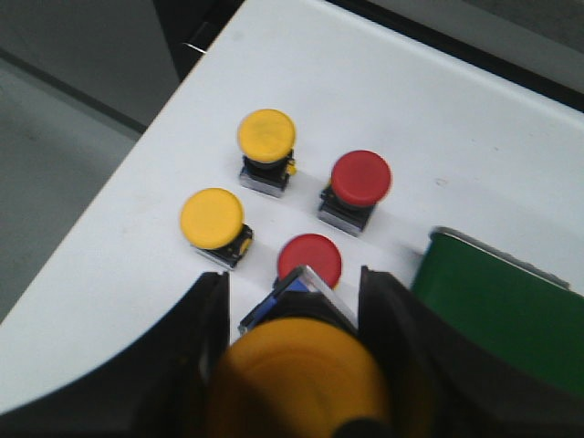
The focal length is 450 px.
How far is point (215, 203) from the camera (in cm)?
26.9
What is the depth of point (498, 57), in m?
0.390
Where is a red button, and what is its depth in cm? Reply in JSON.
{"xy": [361, 173], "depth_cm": 27.8}
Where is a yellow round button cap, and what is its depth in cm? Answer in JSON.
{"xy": [297, 378], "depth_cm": 8.8}
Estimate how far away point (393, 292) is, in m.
0.108
